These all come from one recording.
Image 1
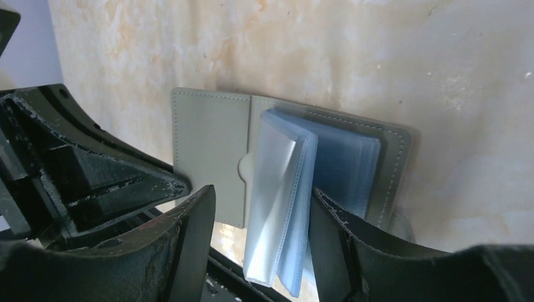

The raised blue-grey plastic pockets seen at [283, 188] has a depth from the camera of 14.0 cm.
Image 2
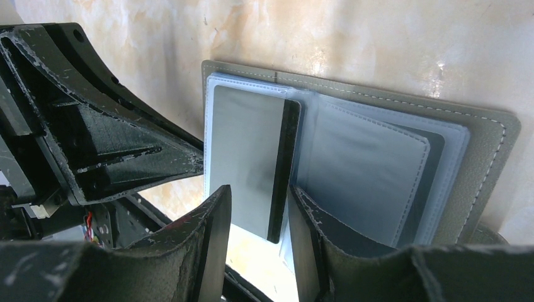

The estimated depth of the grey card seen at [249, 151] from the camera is 15.3 cm.
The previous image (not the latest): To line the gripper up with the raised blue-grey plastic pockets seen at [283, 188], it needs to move 1.2 cm to the right.
